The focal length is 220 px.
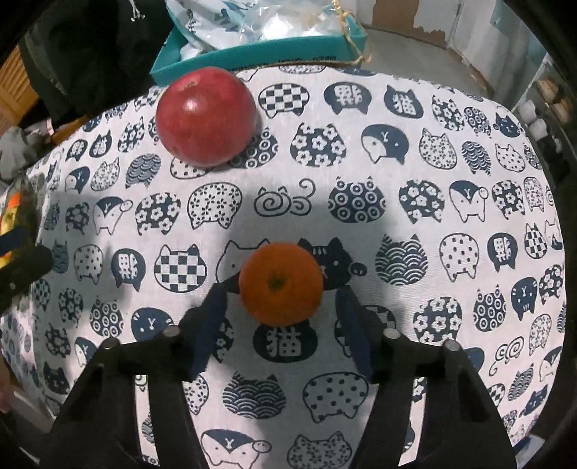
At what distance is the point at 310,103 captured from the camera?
0.512ft

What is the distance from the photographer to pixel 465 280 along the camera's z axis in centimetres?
11.8

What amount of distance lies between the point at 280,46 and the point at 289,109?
0.632 ft

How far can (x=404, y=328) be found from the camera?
119mm

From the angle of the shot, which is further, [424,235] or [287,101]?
[287,101]

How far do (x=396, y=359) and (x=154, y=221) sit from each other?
0.173 metres

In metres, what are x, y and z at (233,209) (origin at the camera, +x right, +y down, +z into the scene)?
(-0.032, -0.017, 0.154)

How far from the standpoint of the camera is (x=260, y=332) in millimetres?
129

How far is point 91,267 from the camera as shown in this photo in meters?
0.146

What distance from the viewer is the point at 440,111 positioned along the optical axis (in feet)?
0.466

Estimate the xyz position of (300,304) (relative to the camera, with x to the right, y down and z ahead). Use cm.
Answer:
(1.0, 3.4, 10.2)

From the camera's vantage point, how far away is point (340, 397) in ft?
0.354

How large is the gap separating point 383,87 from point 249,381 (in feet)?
0.814

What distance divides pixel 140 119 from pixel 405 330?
29.0cm

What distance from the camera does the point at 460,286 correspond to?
11.8 cm

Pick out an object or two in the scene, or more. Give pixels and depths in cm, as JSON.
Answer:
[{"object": "cloth", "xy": [414, 152], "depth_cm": 14.5}, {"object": "apple", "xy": [206, 116], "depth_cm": 10.9}, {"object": "tangerine", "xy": [281, 286], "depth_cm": 10.0}]

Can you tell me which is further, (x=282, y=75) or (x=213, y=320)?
(x=282, y=75)

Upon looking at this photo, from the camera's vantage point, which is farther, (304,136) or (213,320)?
(304,136)
